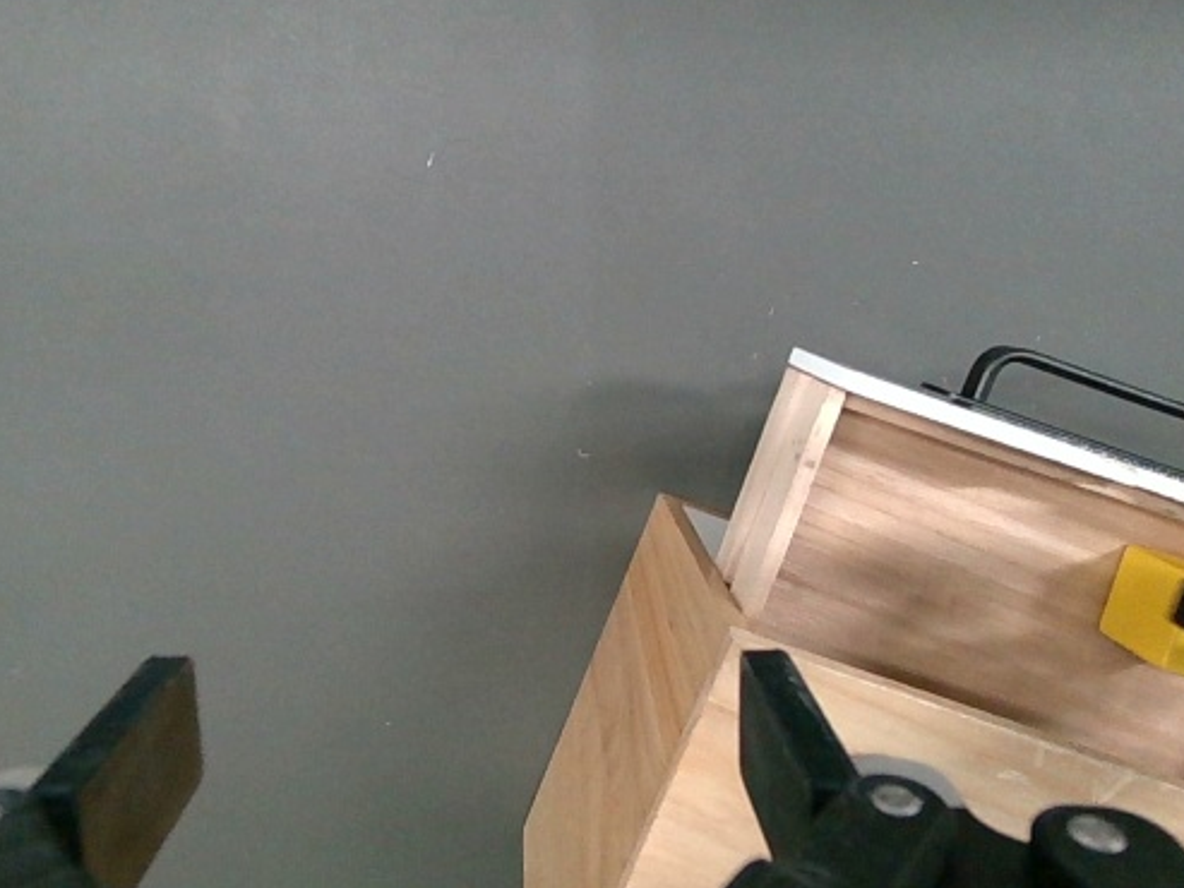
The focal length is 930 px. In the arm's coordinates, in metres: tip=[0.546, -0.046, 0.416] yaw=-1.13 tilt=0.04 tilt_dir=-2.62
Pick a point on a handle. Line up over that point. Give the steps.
Handle: at (995, 358)
Where the gripper would land: (512, 373)
Offset right in the picture ≈ 0.247 m
Offset up in the picture ≈ 0.020 m
Picture right, in the arm's axes = (cos(yaw), sin(yaw)) = (cos(-1.13), sin(-1.13)) = (0.427, -0.904)
Picture up, in the arm's axes = (-sin(yaw), cos(yaw)) = (0.904, 0.427)
Move = offset right × picture right + offset up × picture up = 0.247 × (0.427, -0.904) + 0.020 × (0.904, 0.427) = (0.124, -0.215) m
New position = tip + move = (0.546, -0.046) + (0.124, -0.215) = (0.670, -0.261) m
Distance to move = √(0.124² + (-0.215)²) = 0.248 m
Already lined up (within 0.02 m)? 0.248 ≥ 0.02, so no
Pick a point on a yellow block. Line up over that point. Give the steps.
Yellow block: at (1151, 579)
Where the gripper would land: (512, 373)
Offset right in the picture ≈ 0.323 m
Offset up in the picture ≈ -0.093 m
Picture right, in the arm's axes = (cos(yaw), sin(yaw)) = (cos(-1.13), sin(-1.13)) = (0.427, -0.904)
Picture up, in the arm's axes = (-sin(yaw), cos(yaw)) = (0.904, 0.427)
Move = offset right × picture right + offset up × picture up = 0.323 × (0.427, -0.904) + (-0.093) × (0.904, 0.427) = (0.054, -0.332) m
New position = tip + move = (0.546, -0.046) + (0.054, -0.332) = (0.600, -0.378) m
Distance to move = √(0.054² + (-0.332)²) = 0.336 m
Already lined up (within 0.02 m)? 0.336 ≥ 0.02, so no
